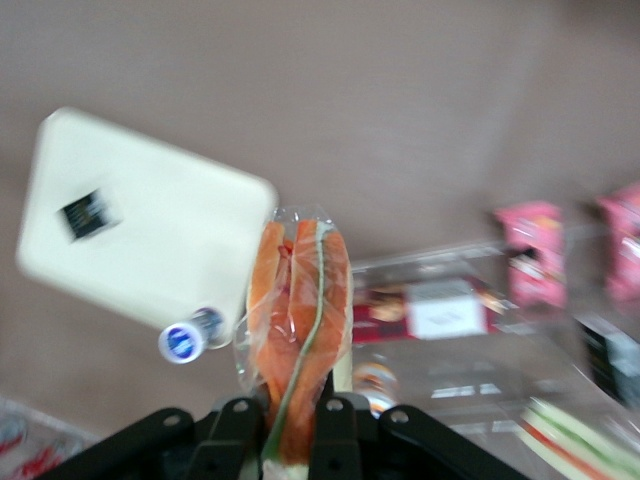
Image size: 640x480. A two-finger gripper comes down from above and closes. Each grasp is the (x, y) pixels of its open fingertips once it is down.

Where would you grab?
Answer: [[177, 313], [208, 355]]

